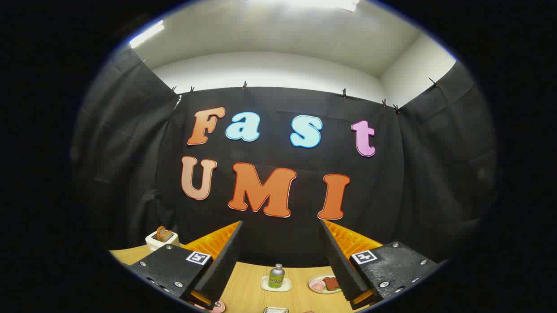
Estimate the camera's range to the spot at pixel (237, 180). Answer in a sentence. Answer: The range from the camera to the spot at pixel (237, 180) is 15.6 inches.
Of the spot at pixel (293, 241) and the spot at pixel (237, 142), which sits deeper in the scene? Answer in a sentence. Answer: Of the spot at pixel (293, 241) and the spot at pixel (237, 142), the one farther from the camera is the spot at pixel (237, 142).
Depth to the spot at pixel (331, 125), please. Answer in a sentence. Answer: The camera depth at the spot at pixel (331, 125) is 16.9 inches.
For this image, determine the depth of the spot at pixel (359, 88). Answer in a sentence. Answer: The spot at pixel (359, 88) has a depth from the camera of 28.8 inches.
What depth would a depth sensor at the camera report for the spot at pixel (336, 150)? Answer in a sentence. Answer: From where the picture was taken, the spot at pixel (336, 150) is about 16.0 inches away.
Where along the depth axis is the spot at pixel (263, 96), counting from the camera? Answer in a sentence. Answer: From the viewpoint of this photo, the spot at pixel (263, 96) is 18.2 inches away.
